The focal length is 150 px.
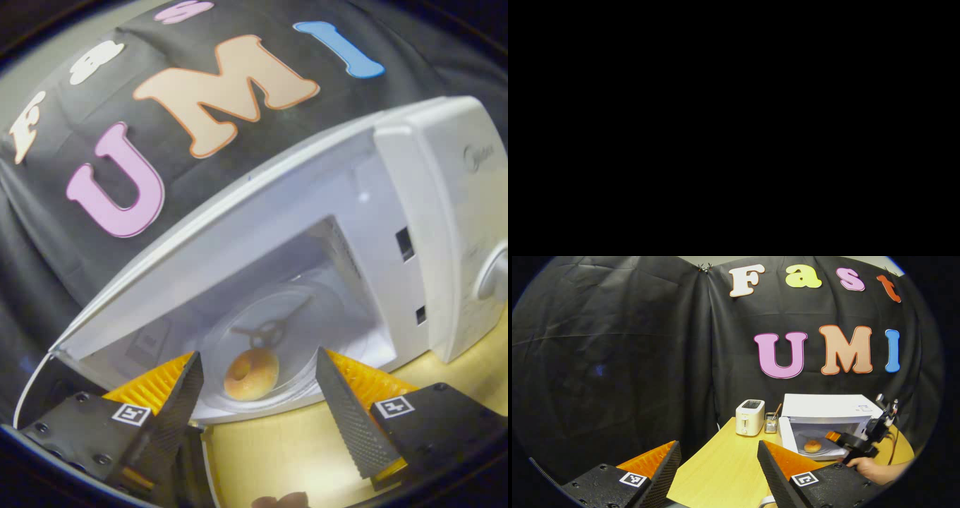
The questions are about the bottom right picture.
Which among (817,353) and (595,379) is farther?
(817,353)

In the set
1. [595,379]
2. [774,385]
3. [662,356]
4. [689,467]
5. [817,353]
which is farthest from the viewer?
[774,385]

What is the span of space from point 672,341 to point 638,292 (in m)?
0.340

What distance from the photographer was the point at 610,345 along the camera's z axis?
0.393 metres

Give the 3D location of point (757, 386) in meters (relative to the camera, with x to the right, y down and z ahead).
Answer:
(0.133, 0.033, 0.911)

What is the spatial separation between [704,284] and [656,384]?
0.920m

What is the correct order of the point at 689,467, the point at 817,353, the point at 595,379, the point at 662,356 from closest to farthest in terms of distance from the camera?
the point at 595,379, the point at 689,467, the point at 662,356, the point at 817,353

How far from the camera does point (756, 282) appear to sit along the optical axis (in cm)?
79.1

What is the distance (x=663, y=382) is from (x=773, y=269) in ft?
3.499

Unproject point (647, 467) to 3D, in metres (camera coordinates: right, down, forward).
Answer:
(-0.066, 0.077, 0.084)

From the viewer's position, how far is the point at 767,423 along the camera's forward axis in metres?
0.758

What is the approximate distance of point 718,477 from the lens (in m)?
0.410

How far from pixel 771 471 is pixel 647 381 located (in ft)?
2.043

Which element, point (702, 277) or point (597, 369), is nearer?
point (597, 369)

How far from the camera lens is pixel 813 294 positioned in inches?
26.25

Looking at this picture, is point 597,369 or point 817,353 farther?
point 817,353

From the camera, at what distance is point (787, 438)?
32.8cm

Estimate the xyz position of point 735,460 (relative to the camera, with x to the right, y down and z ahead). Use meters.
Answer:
(0.006, 0.346, 0.513)

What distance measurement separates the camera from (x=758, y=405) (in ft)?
2.429

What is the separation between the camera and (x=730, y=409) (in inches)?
39.37

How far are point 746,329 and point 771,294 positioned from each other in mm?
316

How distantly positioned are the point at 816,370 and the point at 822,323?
309 millimetres

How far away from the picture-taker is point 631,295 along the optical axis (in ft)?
1.401
